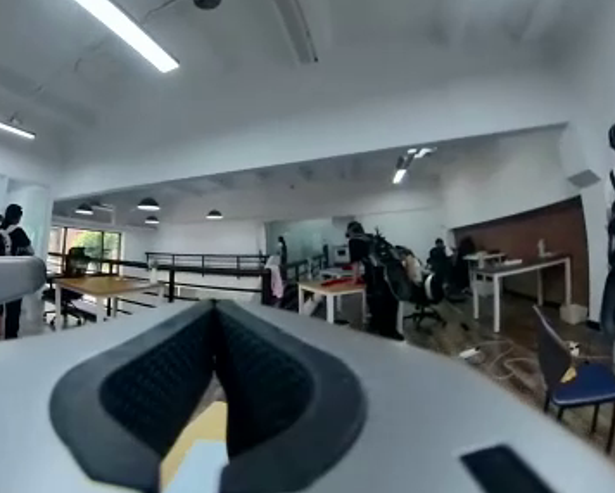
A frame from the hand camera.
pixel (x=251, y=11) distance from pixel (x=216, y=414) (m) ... 3.20
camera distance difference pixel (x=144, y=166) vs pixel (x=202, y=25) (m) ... 1.23
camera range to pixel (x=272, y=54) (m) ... 2.75
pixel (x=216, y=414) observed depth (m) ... 0.75
